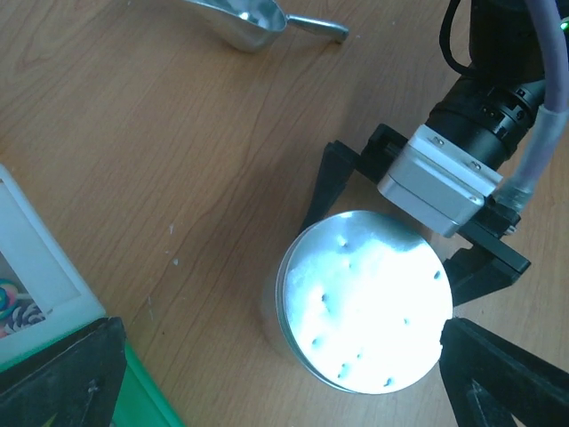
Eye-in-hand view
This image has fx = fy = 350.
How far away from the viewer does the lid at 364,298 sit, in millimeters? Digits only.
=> 160
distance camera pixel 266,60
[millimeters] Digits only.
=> 314
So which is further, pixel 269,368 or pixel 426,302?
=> pixel 269,368
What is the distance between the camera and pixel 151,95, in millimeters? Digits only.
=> 284
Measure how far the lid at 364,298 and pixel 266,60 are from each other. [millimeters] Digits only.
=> 241
